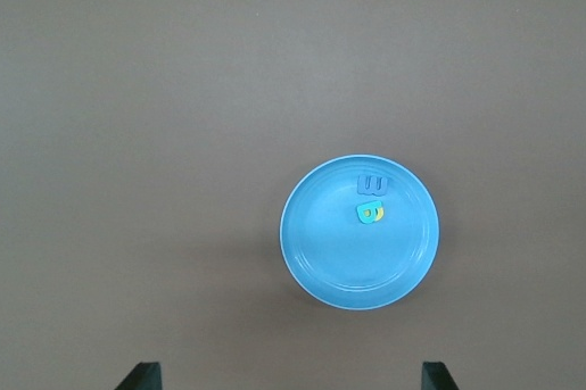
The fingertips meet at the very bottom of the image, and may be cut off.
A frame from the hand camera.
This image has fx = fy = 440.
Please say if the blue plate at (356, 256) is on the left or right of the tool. Right.
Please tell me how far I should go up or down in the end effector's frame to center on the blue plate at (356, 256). 40 mm down.
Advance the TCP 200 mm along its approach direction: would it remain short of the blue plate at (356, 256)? Yes.
